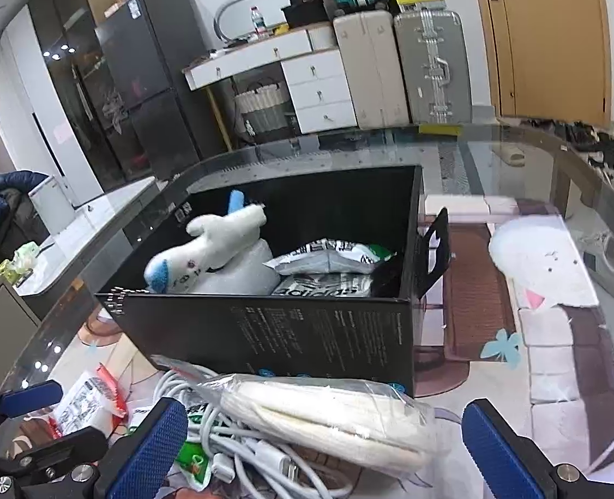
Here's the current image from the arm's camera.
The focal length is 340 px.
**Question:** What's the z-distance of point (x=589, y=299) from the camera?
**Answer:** 16.2 centimeters

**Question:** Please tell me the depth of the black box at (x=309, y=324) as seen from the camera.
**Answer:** 13.0 centimeters

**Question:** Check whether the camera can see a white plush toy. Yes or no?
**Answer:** yes

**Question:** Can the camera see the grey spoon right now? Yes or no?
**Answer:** no

